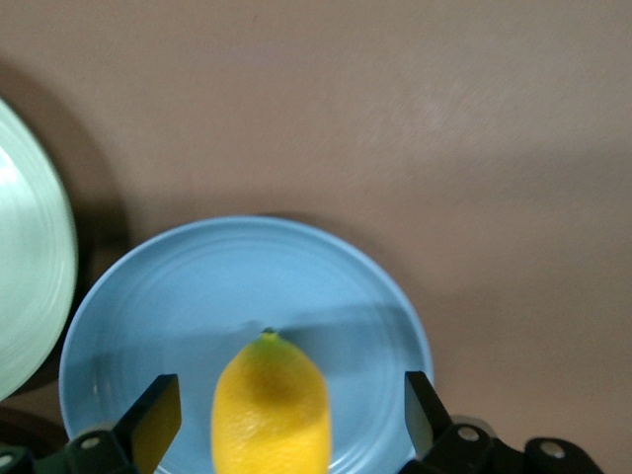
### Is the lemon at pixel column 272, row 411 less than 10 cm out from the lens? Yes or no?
no

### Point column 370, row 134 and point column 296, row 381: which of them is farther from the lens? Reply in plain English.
Comparing point column 370, row 134 with point column 296, row 381, the object at greater depth is point column 370, row 134.

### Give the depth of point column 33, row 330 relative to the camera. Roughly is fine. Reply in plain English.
The estimated depth of point column 33, row 330 from the camera is 20 cm.

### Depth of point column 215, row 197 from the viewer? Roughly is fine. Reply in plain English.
The depth of point column 215, row 197 is 21 cm.

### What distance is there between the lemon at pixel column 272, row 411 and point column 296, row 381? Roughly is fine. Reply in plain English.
Measured point to point, the lemon at pixel column 272, row 411 and point column 296, row 381 are 2 cm apart.

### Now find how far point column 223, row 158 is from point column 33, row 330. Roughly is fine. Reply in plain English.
The segment joining point column 33, row 330 and point column 223, row 158 has a length of 13 cm.

